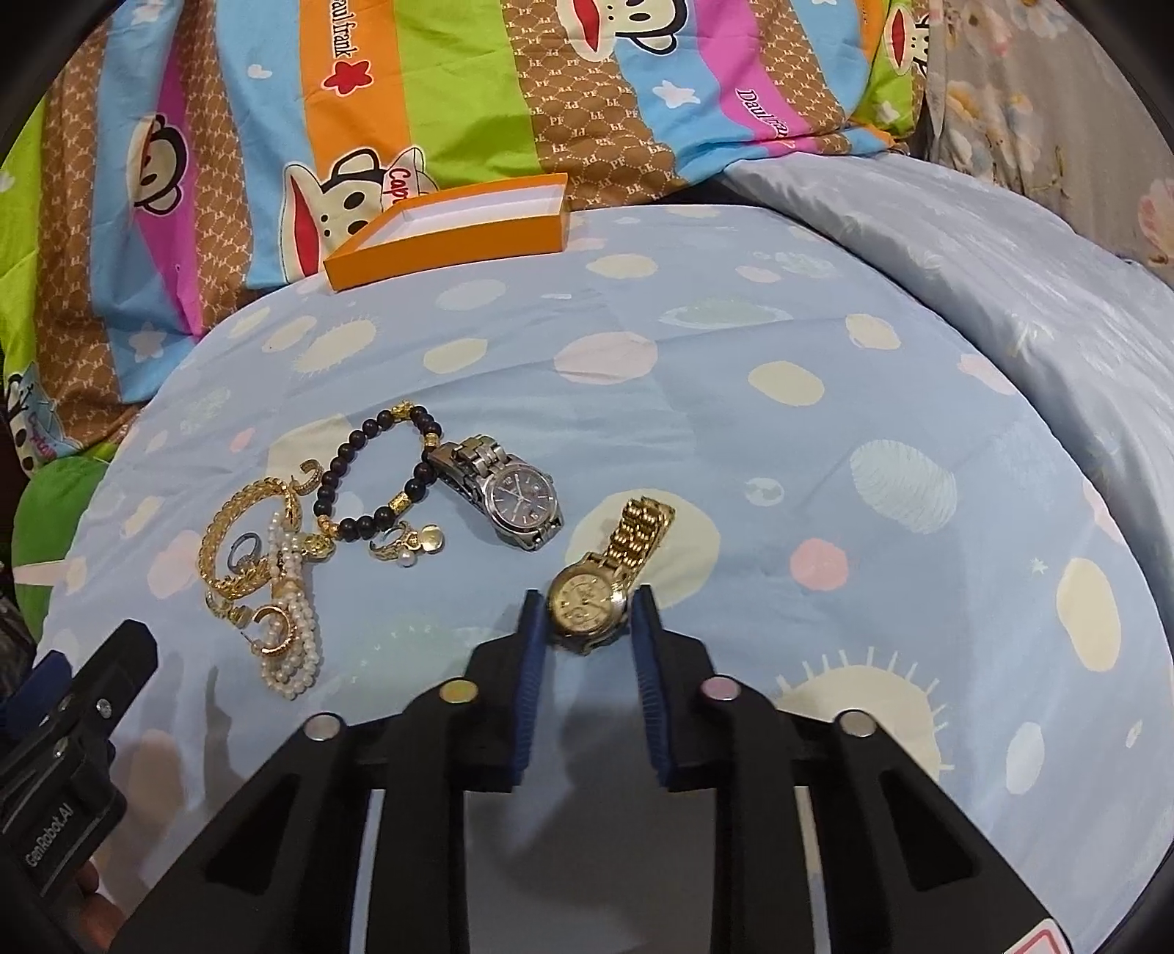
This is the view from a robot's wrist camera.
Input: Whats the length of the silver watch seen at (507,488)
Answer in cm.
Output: Somewhere around 4.4 centimeters.
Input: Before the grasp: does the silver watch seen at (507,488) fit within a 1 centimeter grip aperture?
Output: No.
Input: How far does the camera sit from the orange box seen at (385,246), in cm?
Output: Looks like 29.7 centimeters.
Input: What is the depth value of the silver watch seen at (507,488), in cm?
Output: Around 14.2 centimeters.
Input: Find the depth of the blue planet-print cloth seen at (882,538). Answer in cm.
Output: The camera is 13.0 centimeters from the blue planet-print cloth seen at (882,538).
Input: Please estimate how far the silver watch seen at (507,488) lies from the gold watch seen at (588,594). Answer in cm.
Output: I'd say 4.4 centimeters.
